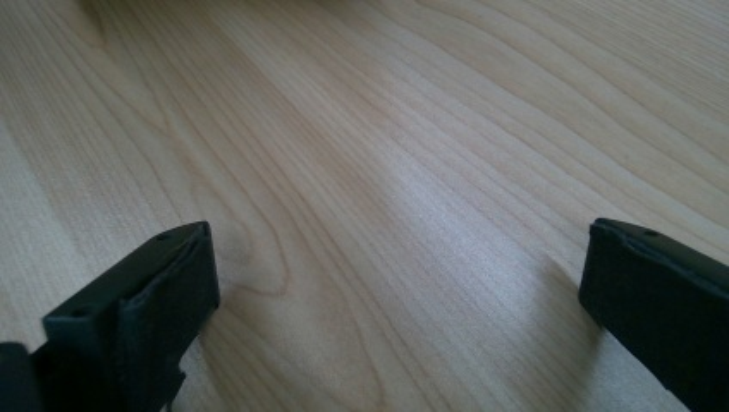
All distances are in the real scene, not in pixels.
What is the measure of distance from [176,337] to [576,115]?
129 mm

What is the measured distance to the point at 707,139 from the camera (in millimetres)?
118

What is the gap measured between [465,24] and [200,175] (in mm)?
111

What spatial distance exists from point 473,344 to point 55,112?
0.485 feet

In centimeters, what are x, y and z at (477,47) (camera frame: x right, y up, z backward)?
(4.2, 5.9, -13.7)

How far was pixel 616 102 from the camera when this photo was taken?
12.5cm

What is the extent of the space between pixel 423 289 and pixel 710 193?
92 millimetres

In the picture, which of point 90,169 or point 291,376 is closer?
point 291,376

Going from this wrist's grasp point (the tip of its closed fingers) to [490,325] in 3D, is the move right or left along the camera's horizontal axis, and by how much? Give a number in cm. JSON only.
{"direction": "right", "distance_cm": 2.3}

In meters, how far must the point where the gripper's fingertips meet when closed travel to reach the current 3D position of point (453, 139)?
0.034

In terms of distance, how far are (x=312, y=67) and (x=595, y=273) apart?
0.351 feet

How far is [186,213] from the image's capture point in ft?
0.348

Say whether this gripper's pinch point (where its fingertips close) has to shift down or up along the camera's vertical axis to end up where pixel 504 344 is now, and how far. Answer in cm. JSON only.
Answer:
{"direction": "down", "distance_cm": 2.7}

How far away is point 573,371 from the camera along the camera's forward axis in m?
0.087

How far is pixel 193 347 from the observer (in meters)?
0.090

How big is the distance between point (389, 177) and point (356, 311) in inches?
1.59

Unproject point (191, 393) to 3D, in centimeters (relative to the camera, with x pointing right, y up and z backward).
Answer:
(-3.9, -4.3, -8.5)

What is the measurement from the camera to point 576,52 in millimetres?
136

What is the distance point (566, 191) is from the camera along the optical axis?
0.110 metres

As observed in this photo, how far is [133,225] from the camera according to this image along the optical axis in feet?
0.342

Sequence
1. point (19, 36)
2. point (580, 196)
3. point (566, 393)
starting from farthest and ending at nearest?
point (19, 36), point (580, 196), point (566, 393)

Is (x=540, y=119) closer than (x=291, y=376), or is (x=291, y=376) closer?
(x=291, y=376)

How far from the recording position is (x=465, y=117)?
0.122 meters

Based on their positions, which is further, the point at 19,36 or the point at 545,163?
the point at 19,36

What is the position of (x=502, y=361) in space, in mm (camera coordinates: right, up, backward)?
(33, -37, -89)

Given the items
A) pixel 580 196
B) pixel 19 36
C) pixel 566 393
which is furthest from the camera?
pixel 19 36

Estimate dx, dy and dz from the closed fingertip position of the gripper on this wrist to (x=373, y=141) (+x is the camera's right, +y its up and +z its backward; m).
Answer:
(-0.006, 0.027, -0.005)
